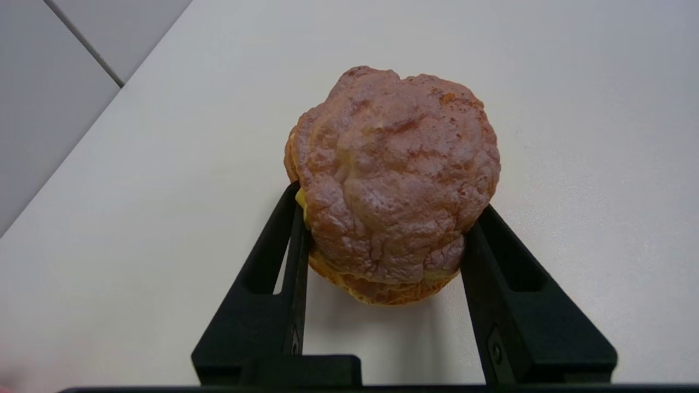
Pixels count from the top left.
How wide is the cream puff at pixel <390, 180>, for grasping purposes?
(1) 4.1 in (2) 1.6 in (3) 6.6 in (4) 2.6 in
4
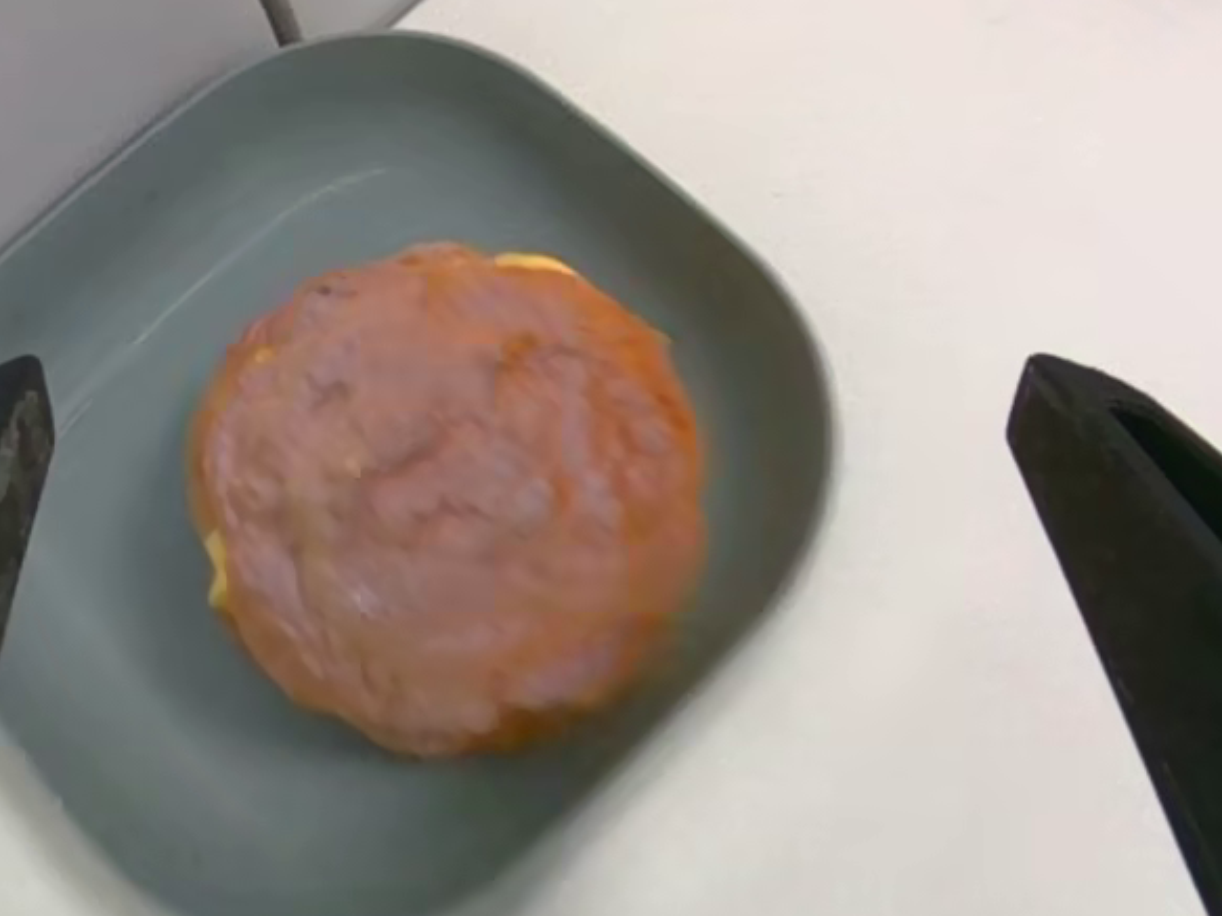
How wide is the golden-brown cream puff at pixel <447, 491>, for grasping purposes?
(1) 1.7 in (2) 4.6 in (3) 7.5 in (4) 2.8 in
4
